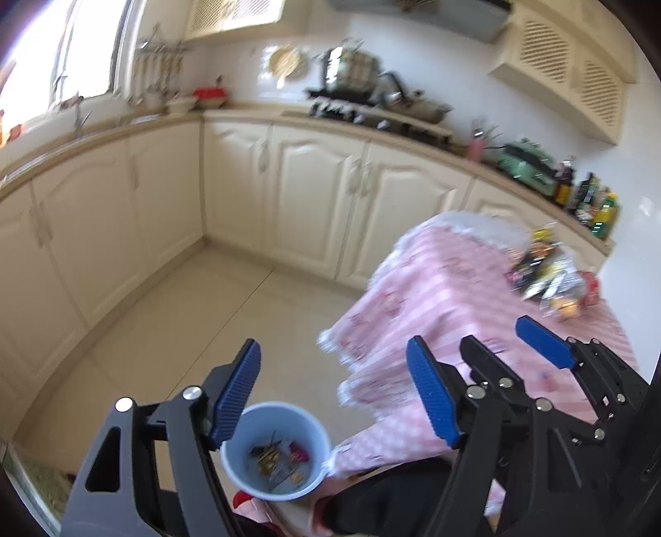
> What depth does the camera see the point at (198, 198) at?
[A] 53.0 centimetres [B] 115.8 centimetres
B
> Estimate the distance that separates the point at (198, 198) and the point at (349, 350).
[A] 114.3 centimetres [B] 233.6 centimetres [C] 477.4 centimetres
A
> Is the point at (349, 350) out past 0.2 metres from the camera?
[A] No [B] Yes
B
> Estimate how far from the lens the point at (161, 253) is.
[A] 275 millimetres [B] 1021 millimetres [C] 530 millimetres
B
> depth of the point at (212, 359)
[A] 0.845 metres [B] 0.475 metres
A
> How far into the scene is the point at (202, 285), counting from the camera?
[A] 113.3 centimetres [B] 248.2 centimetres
A
